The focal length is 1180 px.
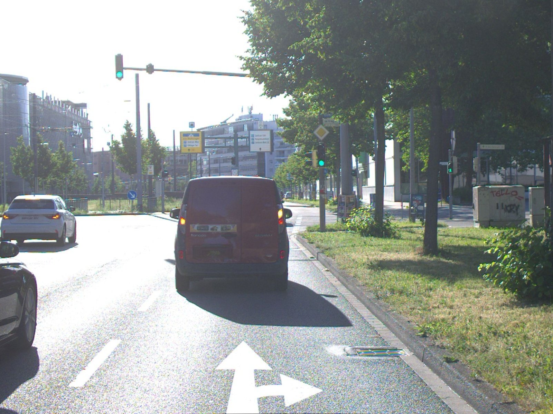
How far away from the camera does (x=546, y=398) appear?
27.2 ft

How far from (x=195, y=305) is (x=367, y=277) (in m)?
4.06

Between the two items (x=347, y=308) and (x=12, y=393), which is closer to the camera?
(x=12, y=393)

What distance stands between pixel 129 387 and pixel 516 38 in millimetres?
14885

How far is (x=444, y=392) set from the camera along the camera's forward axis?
387 inches

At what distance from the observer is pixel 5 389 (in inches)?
381

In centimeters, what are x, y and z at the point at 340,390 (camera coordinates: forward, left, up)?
(956, -51, -147)

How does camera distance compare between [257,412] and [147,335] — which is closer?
[257,412]

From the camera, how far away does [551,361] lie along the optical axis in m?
10.0

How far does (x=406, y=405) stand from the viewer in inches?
359

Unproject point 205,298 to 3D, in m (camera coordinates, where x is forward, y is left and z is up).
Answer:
(17.95, 1.08, -1.38)

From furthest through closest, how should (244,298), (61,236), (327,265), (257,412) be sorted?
(61,236)
(327,265)
(244,298)
(257,412)

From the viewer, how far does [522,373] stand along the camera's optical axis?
9.42 m

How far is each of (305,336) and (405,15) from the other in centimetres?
987

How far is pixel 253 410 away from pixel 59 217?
79.7ft

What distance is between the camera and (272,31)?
32071 millimetres

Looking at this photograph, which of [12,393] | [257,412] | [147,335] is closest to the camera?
[257,412]

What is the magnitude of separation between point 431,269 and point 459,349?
9.46m

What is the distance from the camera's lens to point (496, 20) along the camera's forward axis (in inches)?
764

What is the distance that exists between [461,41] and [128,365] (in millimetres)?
11594

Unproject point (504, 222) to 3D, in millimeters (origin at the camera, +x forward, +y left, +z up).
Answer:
(37748, -7270, -479)

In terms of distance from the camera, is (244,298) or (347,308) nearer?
(347,308)

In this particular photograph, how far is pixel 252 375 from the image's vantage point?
415 inches
